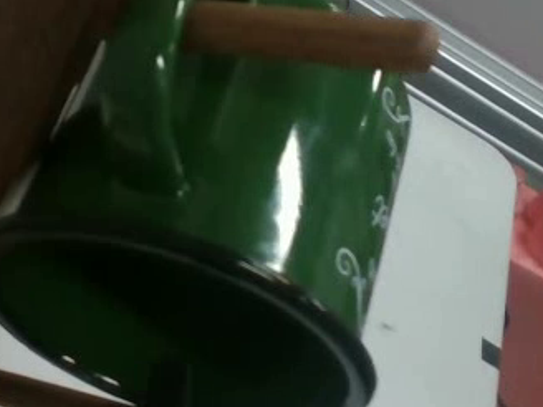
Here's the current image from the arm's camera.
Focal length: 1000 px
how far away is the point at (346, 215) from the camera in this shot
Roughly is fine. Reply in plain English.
Estimated at 0.21 m.
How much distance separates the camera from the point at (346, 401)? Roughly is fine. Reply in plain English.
Around 0.22 m.
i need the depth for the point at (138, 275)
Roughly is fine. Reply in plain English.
I'd say 0.26 m.
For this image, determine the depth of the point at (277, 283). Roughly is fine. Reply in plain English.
It's about 0.19 m away.
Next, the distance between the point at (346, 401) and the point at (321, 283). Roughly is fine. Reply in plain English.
It comes to 0.03 m.
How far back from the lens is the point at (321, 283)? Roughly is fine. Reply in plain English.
Somewhere near 0.20 m.
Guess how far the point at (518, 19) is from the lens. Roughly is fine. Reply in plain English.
Maybe 1.19 m.
